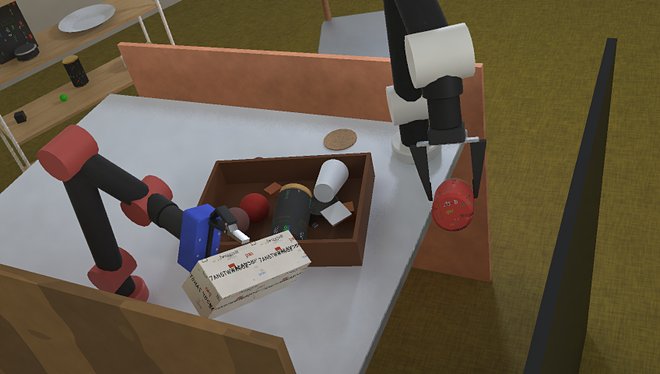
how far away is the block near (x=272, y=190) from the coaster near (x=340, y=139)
roughly 0.8 feet
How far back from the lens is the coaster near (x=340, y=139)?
roughly 5.9 feet
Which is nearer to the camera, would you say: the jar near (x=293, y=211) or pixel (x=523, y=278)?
the jar near (x=293, y=211)
